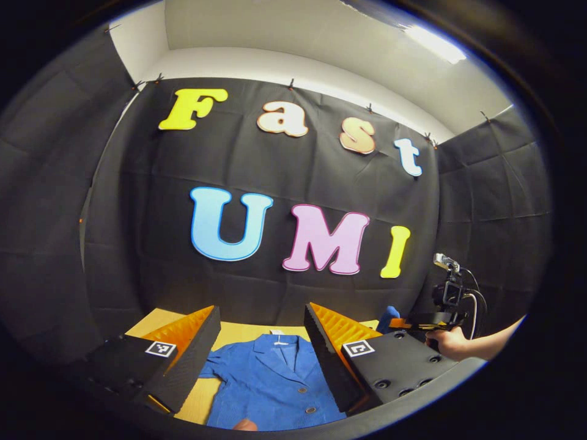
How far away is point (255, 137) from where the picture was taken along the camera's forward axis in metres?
0.783

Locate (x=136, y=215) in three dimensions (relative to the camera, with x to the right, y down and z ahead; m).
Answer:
(-0.651, -0.026, 0.628)

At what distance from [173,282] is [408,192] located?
1286mm

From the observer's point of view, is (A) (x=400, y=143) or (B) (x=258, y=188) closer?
(B) (x=258, y=188)

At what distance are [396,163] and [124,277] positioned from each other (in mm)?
1527

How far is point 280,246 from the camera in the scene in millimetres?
789

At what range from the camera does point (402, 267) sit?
0.937 metres

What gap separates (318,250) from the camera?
32.32 inches

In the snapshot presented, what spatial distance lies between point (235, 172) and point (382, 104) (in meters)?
1.159

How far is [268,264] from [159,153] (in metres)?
0.731

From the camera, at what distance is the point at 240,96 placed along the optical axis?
774 mm

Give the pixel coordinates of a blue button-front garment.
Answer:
[270, 385]

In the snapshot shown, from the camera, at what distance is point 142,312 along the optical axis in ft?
2.066

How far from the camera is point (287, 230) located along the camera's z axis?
79.8 centimetres

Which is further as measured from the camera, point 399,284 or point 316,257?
point 399,284

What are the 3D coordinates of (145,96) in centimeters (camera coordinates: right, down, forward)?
(-73.7, -77.1, 61.0)

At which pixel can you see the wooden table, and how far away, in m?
(236,333), 0.627 m

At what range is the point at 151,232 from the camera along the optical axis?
651mm

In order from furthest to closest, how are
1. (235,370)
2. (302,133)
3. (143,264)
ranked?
(302,133) → (143,264) → (235,370)
